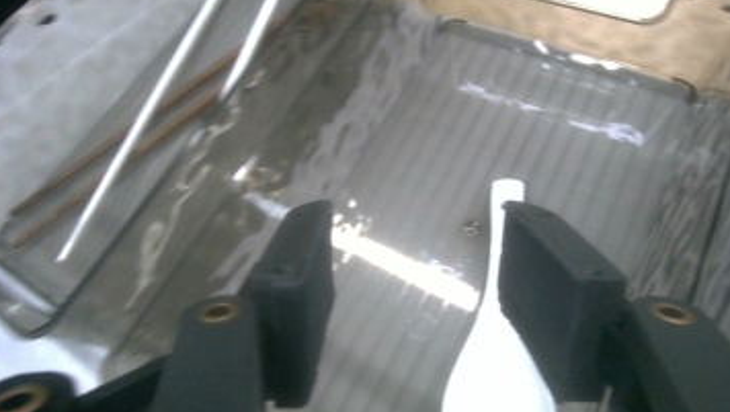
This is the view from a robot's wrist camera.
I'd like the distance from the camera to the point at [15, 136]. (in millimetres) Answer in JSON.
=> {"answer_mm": 267}
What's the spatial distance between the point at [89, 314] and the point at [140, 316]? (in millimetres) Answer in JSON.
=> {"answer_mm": 32}
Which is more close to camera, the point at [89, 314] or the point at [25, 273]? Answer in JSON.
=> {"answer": "point at [89, 314]"}
